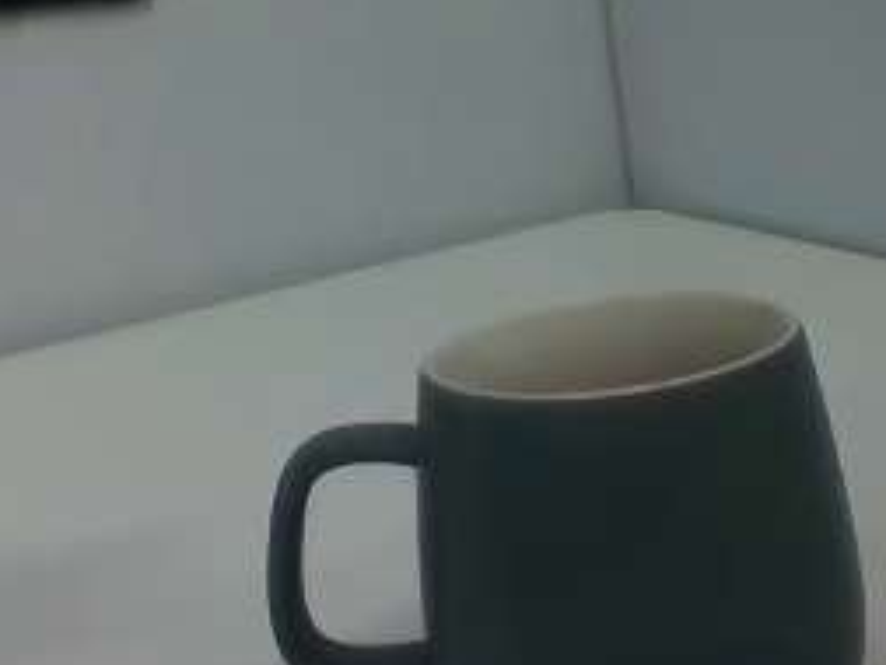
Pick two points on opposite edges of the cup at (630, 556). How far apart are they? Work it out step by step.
True size ≈ 13.5 cm
Endpoints: (270, 612), (848, 523)
Size in the image = √((848 − 270)² + (612 − 523)²) = 585 px
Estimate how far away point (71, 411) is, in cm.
79.0
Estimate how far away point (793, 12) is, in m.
0.868
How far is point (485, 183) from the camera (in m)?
0.994
